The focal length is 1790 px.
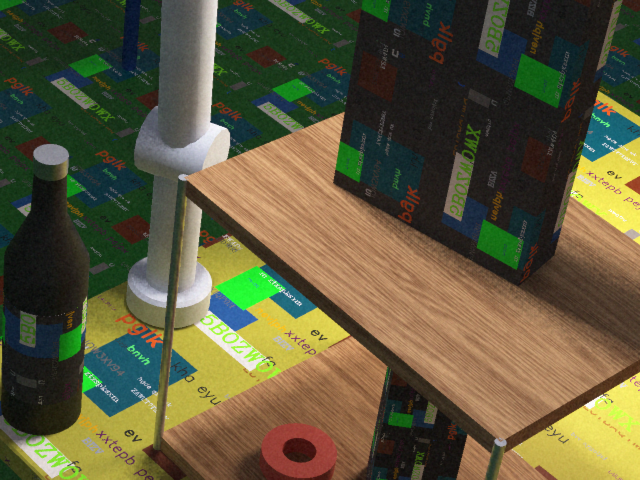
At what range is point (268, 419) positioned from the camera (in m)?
1.713

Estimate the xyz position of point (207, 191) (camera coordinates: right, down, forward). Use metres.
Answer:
(-0.093, -0.040, 1.480)

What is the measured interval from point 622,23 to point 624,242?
2344mm

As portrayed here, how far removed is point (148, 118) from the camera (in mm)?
1709

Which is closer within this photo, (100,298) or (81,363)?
(81,363)

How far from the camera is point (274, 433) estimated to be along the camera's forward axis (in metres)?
1.673

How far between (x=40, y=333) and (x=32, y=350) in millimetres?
23

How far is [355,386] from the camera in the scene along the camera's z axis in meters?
1.764

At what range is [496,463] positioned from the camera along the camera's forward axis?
1301mm

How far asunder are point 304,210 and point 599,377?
0.285 m

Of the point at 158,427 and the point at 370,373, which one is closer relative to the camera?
the point at 158,427

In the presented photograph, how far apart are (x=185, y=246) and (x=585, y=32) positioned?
0.607 metres

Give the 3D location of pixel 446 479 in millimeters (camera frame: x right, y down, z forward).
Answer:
(112, 213, 1587)

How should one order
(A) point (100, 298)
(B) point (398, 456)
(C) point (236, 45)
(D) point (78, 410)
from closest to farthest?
(B) point (398, 456)
(D) point (78, 410)
(A) point (100, 298)
(C) point (236, 45)

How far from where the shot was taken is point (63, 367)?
1.637 m

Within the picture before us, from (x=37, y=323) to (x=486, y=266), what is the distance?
418 millimetres

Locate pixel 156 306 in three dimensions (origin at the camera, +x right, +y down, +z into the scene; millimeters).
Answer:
(-165, 67, 1799)

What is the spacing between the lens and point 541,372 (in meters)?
1.357

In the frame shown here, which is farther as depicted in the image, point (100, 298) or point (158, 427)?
point (100, 298)

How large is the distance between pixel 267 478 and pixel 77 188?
1.523 meters

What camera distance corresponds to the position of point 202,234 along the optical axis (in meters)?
3.040

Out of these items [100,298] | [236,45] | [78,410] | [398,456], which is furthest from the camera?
[236,45]

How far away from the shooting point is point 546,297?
142.8 cm
